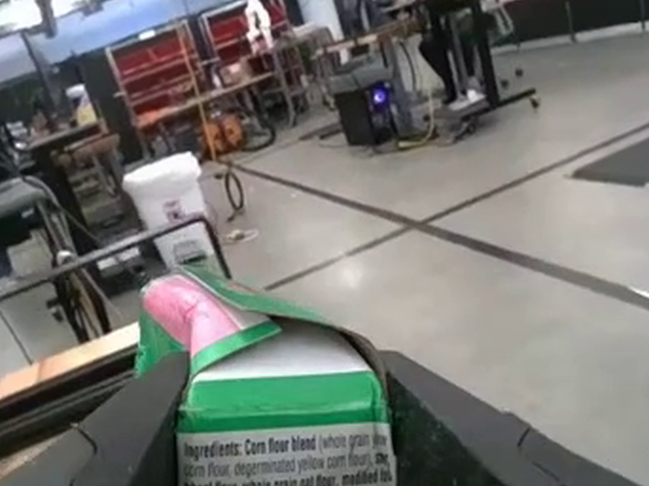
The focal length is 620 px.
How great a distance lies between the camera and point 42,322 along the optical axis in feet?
9.402

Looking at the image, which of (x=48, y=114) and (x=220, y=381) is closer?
(x=220, y=381)

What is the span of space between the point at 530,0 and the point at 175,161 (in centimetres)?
362.6

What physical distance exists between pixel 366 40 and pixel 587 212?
2468mm

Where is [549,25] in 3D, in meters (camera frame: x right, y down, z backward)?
(1.834, -1.806, -5.576)

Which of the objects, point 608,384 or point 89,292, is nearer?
point 89,292

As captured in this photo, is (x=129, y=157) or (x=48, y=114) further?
(x=129, y=157)

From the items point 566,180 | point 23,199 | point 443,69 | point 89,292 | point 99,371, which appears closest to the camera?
point 99,371

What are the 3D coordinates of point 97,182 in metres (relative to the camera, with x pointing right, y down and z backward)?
(-1.371, -0.369, -3.554)

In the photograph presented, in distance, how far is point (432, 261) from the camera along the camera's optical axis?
2.634 metres

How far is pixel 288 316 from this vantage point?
102mm

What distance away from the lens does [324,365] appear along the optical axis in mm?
93

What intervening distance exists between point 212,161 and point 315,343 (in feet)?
17.916

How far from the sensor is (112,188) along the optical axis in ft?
11.782

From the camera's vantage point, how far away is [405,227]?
3.081 metres

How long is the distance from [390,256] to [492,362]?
101.2 centimetres

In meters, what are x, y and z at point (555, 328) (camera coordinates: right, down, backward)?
(0.680, 0.260, -1.964)

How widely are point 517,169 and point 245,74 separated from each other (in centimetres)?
289.8

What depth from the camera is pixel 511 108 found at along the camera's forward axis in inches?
180.12

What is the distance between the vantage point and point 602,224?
2.534 m

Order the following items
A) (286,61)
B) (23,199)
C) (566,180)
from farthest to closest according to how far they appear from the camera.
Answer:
1. (286,61)
2. (566,180)
3. (23,199)

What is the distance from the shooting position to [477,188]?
3271mm
